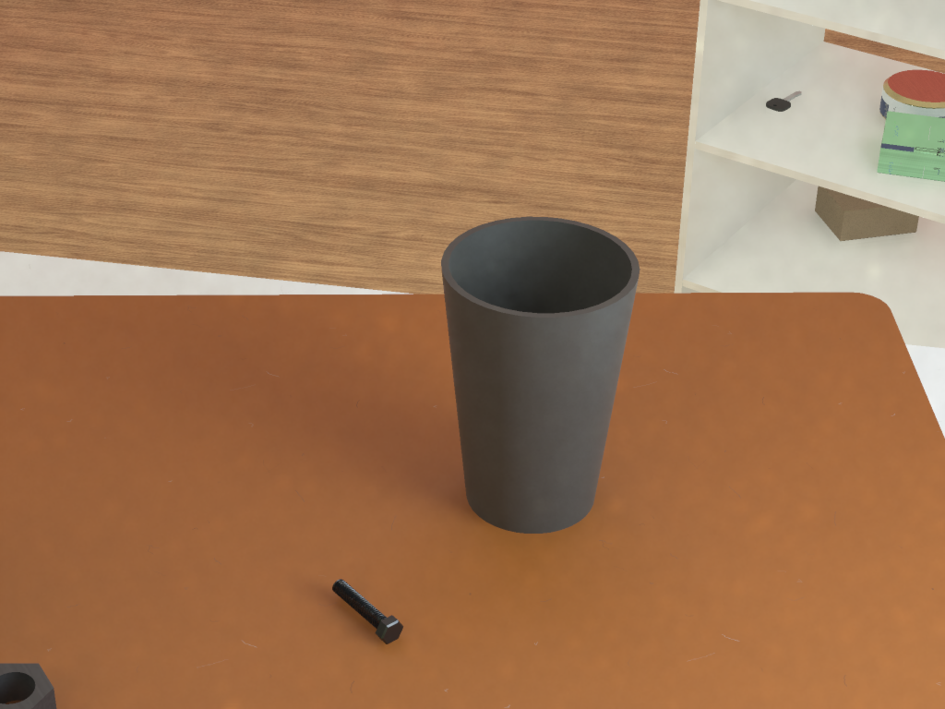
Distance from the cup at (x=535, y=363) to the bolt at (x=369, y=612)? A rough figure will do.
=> 4 inches
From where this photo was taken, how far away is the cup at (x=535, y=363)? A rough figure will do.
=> 28 inches
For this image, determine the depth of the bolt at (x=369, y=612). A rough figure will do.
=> 28 inches
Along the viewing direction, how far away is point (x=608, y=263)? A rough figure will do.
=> 30 inches
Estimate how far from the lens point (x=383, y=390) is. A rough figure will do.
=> 34 inches
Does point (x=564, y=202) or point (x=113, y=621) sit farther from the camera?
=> Point (x=564, y=202)
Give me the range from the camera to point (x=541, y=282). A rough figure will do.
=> 31 inches
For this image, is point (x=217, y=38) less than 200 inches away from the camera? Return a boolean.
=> True
